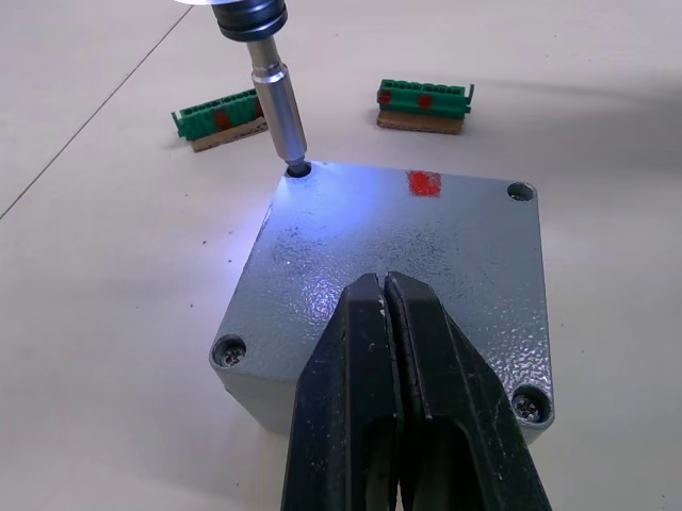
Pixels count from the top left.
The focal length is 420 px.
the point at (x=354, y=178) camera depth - 13.0 cm
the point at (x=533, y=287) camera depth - 10.7 cm
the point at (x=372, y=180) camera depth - 13.0 cm
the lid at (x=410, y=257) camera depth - 11.2 cm
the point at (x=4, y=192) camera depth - 19.7 cm
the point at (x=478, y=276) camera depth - 10.7 cm
